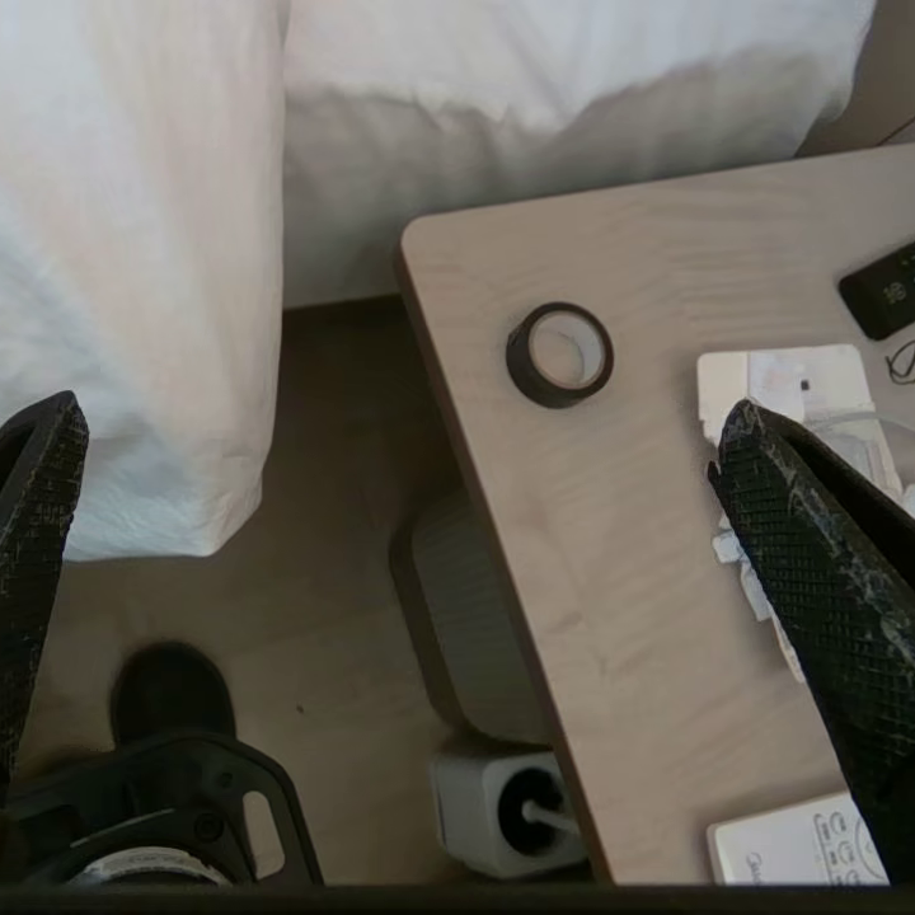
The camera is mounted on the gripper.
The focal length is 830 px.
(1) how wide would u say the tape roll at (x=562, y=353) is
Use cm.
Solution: 5.9 cm
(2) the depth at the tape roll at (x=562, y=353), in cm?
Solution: 45.4 cm
